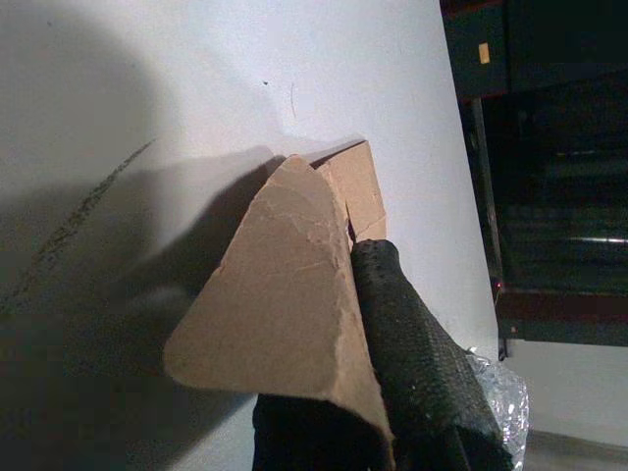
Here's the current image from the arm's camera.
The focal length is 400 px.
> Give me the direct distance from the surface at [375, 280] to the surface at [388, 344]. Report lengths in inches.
0.5 in
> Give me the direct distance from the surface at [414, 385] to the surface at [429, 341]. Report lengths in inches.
0.3 in
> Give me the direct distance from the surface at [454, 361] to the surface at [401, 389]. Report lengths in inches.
0.4 in
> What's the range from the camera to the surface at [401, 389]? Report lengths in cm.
5.7 cm
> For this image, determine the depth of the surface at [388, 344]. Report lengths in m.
0.060 m
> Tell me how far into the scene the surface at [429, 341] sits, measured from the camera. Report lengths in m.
0.061 m
